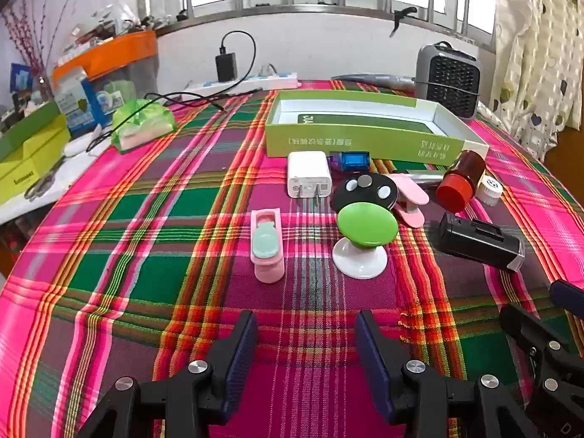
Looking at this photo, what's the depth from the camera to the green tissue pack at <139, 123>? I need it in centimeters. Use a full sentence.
In camera coordinates, the green tissue pack at <139, 123> has a depth of 26.5 cm.
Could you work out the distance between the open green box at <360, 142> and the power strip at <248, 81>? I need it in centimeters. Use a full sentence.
A string stretched from the open green box at <360, 142> to the power strip at <248, 81> would measure 36.5 cm.
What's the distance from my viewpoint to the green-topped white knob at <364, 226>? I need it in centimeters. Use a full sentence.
The estimated depth of the green-topped white knob at <364, 226> from the camera is 13.0 cm.
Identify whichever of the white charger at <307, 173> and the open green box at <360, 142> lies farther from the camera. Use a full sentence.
Of the white charger at <307, 173> and the open green box at <360, 142>, the camera is farther from the open green box.
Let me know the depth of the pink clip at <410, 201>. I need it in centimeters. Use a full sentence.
The distance from the camera to the pink clip at <410, 201> is 15.8 cm.
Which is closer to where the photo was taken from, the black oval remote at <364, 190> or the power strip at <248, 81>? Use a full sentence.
Of the black oval remote at <364, 190> and the power strip at <248, 81>, nearest the camera position is the black oval remote.
